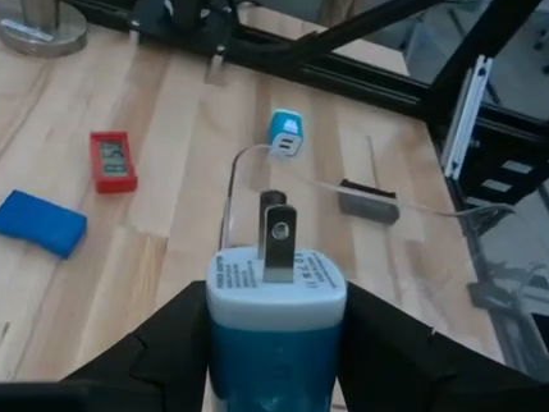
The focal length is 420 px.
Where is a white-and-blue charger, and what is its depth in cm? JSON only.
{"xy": [278, 328], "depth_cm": 8.2}
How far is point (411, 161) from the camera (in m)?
0.528
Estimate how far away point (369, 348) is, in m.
0.078
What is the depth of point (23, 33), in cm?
45.1
